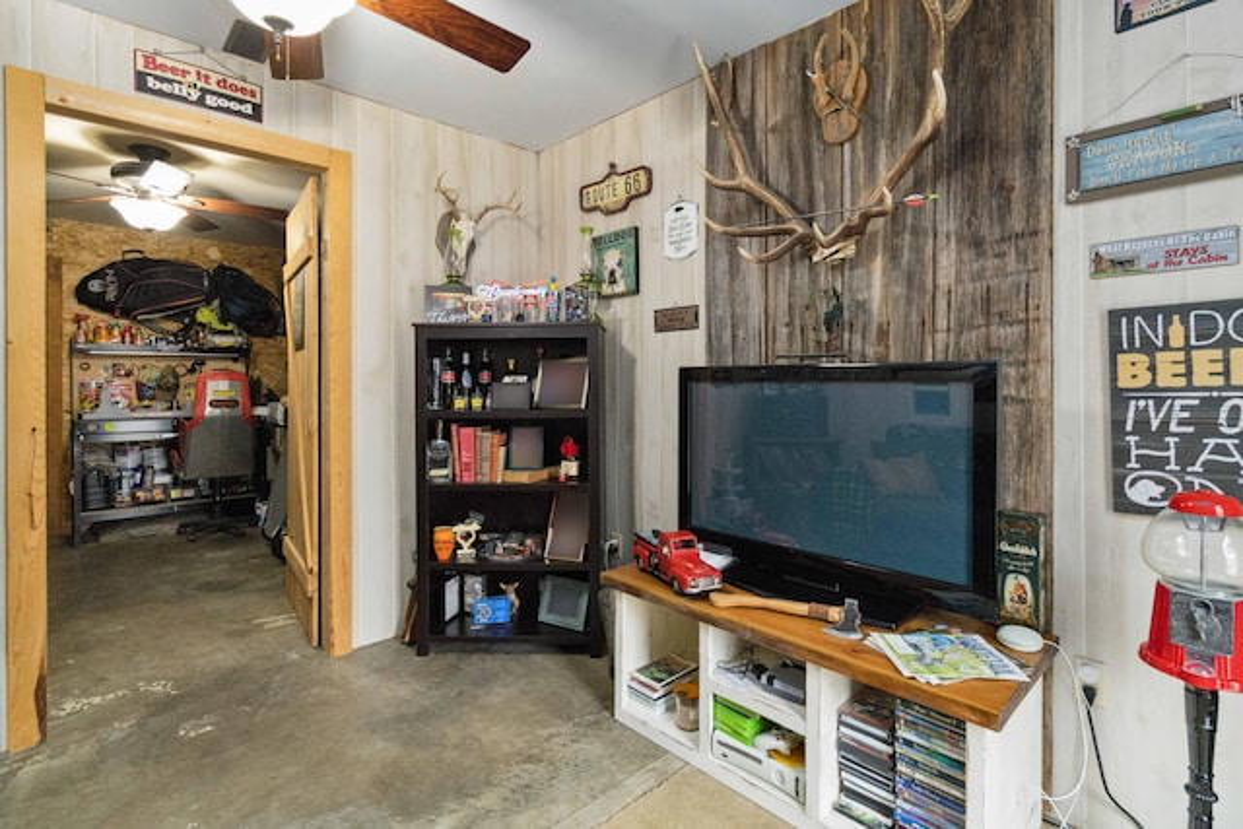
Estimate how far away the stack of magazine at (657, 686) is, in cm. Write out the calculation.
Opposite edges: (675, 655), (641, 704)
Physical span ≈ 20.1 cm
Span in pixels = √((675 - 641)² + (704 - 655)²) = 60 px
Focal length ≈ 610 px
Depth = focal length · physical span / span in pixels = 610 · 20.1 / 60 = 204.3 cm
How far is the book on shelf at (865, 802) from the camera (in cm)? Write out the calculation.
Opposite edges: (837, 797), (894, 812)
Physical span ≈ 14.6 cm
Span in pixels = √((894 - 837)² + (812 - 797)²) = 59 px
Depth = focal length · physical span / span in pixels = 610 · 14.6 / 59 = 150.9 cm
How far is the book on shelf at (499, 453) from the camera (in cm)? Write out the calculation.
Opposite edges: (498, 430), (497, 484)
Physical span ≈ 22.8 cm
Span in pixels = √((498 - 497)² + (484 - 430)²) = 54 px
Depth = focal length · physical span / span in pixels = 610 · 22.8 / 54 = 257.6 cm
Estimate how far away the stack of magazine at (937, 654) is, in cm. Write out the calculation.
Opposite edges: (865, 639), (1027, 681)
Physical span ≈ 38.7 cm
Span in pixels = √((1027 - 865)² + (681 - 639)²) = 167 px
Depth = focal length · physical span / span in pixels = 610 · 38.7 / 167 = 141.4 cm
